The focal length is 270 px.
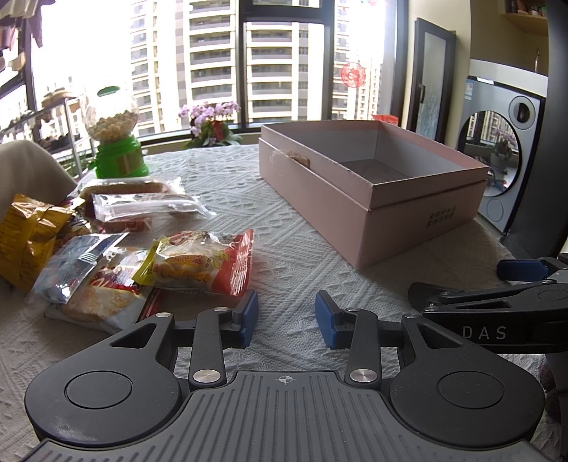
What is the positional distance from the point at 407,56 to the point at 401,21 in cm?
34.5

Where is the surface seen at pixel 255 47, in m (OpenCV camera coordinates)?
(-0.228, -1.454, 1.703)

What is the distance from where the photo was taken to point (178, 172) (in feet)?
1.13

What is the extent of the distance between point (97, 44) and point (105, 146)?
2192 millimetres

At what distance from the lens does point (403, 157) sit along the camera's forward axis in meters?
0.36

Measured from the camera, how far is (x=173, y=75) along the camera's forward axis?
1732mm

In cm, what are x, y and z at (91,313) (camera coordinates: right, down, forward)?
(-12.0, 5.0, 12.8)

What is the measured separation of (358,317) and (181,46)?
2306mm

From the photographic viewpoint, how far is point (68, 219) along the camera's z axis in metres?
0.20

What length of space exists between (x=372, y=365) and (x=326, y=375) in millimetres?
13

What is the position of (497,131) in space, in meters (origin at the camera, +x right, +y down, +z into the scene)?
(1.246, -0.595, 1.092)

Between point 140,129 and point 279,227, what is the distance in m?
2.21

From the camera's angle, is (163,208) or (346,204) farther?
(163,208)

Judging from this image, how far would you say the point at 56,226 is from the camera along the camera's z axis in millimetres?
180

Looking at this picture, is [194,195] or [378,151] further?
[378,151]

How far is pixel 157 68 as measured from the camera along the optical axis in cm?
165.9

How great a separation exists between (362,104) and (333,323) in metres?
2.46

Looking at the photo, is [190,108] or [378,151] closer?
[378,151]

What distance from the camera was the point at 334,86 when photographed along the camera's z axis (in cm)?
197.6

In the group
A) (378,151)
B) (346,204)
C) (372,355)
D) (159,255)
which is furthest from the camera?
(378,151)

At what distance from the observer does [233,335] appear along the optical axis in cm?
8.9

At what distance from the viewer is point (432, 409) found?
0.04 meters

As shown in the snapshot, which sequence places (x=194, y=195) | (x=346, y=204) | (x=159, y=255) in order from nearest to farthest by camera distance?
(x=159, y=255) < (x=346, y=204) < (x=194, y=195)
